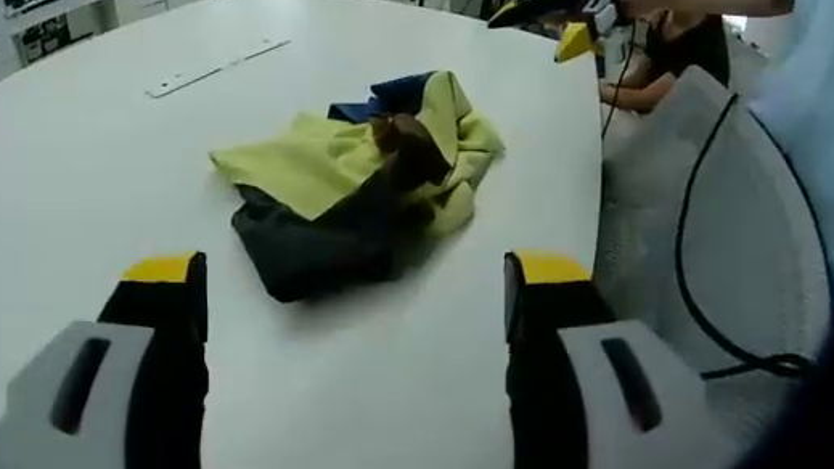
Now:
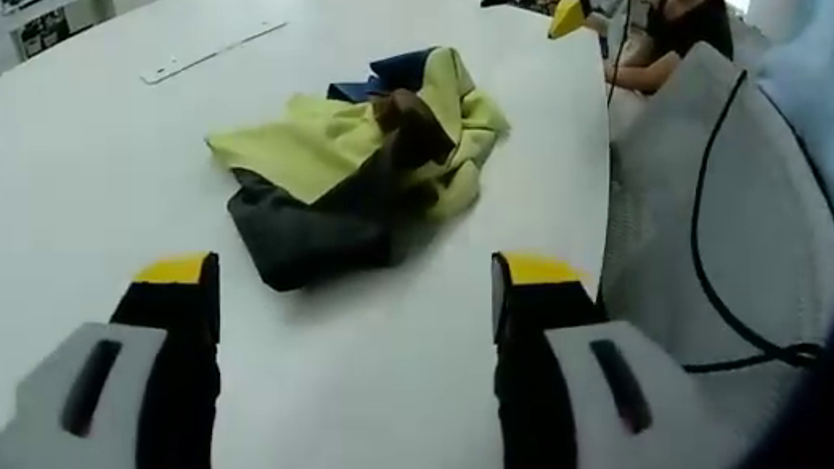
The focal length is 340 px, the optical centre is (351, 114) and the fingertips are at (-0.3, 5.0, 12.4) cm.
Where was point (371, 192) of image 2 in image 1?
[372, 211]
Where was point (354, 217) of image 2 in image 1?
[354, 234]
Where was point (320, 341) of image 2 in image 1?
[322, 350]
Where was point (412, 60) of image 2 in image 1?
[411, 83]
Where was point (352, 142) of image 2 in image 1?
[353, 161]
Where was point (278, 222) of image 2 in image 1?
[282, 237]
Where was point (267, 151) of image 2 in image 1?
[271, 169]
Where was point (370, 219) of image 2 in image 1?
[370, 236]
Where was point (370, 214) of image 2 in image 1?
[370, 232]
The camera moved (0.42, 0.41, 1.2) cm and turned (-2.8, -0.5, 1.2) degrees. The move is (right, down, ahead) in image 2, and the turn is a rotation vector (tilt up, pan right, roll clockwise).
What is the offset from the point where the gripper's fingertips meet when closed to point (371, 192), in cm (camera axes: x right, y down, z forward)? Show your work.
Same point in image 1: (372, 211)
Lens distortion: small
Without the rotation = (372, 211) rotated by (2.8, 0.5, -1.2) degrees = (377, 193)
Shift in x = 377 - 371 = 6 px, too small to triangulate
Depth: about 21.5 cm
Right of the camera = (x - centre x) * depth / focal length = (371 - 351) * 21.5 / 340 = 1.3 cm
Down from the camera = (y - centre y) * depth / focal length = (192 - 114) * 21.5 / 340 = 4.9 cm
From the fingertips = (right, down, depth) - fingertips = (1.3, 4.9, 21.5) - (-0.3, 5.0, 12.4) = (1.6, -0.1, 9.1) cm
Is that point where the fingertips would close? no
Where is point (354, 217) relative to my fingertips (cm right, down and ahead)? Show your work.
Same point in image 1: (354, 234)
Lens distortion: small
Without the rotation = (354, 234) rotated by (2.8, 0.5, -1.2) degrees = (359, 216)
Shift in x = 359 - 354 = 5 px, too small to triangulate
Depth: about 20.4 cm
Right of the camera: about 0.2 cm
Down from the camera: about 6.4 cm
From the fingertips = (right, down, depth) - fingertips = (0.2, 6.4, 20.4) - (-0.3, 5.0, 12.4) = (0.5, 1.4, 8.0) cm
Is that point where the fingertips would close? no
